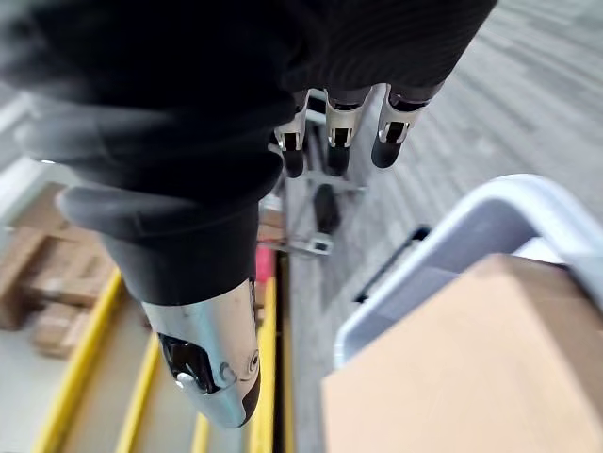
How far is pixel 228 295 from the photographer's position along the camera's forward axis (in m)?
0.07

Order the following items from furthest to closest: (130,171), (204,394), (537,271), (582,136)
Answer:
1. (582,136)
2. (537,271)
3. (204,394)
4. (130,171)

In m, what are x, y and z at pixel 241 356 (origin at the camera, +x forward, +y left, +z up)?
(0.079, 0.015, -0.034)

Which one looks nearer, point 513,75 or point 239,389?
point 239,389

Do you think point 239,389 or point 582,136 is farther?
point 582,136

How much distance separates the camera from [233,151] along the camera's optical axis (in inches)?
2.07

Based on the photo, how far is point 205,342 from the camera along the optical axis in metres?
0.07

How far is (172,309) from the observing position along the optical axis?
6.5cm

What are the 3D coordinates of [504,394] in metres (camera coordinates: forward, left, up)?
(0.178, -0.132, -0.099)

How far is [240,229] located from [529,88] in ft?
3.56

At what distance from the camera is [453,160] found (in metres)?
1.00

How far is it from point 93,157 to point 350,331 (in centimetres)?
49.7

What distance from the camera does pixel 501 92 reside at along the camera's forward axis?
2.864 feet

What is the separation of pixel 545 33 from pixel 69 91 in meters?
1.18

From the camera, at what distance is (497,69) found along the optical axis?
0.90 meters

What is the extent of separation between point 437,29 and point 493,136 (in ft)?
3.42

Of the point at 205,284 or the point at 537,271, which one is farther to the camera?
the point at 537,271

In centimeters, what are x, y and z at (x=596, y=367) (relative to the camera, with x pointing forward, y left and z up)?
(16.4, -17.9, -7.8)

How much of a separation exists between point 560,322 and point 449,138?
3.374ft

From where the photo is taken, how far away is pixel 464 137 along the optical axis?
0.97m

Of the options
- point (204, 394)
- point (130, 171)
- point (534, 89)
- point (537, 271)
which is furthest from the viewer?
point (534, 89)

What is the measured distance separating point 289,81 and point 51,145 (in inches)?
1.68

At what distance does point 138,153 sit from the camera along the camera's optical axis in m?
0.05
